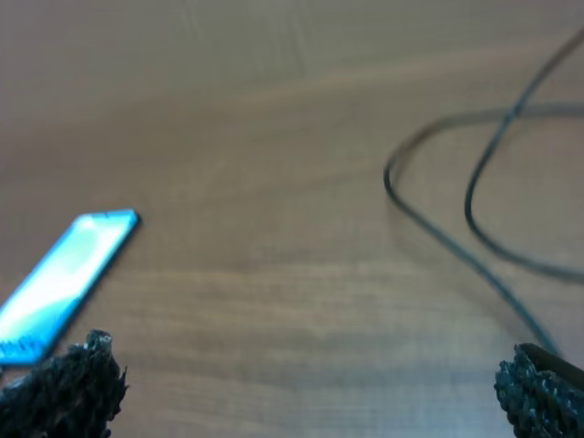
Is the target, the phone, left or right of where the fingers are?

To center on the phone, the arm must translate left.

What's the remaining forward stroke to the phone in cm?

The phone lies ahead of the gripper tips, along the gripper axis, by 15.3 cm.

